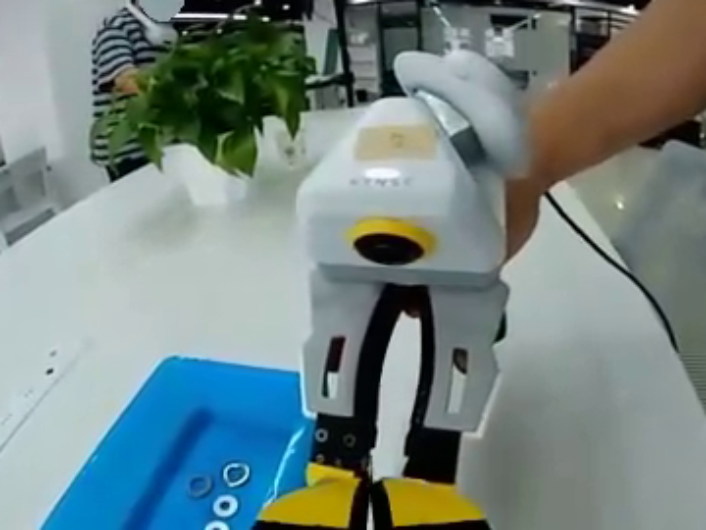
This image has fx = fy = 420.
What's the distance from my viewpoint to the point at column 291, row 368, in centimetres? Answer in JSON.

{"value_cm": 32.4}

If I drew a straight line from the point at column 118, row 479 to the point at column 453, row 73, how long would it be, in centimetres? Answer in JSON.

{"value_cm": 27.2}

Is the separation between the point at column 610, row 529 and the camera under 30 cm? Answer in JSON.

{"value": true}

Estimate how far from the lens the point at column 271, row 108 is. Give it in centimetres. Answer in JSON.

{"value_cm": 63.4}

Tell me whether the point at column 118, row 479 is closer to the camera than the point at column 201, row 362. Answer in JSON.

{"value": true}

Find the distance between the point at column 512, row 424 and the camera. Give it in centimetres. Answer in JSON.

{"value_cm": 24.8}

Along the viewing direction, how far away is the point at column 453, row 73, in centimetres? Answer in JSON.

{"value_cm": 12.4}

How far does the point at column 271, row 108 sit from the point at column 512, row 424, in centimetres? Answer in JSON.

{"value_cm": 58.0}

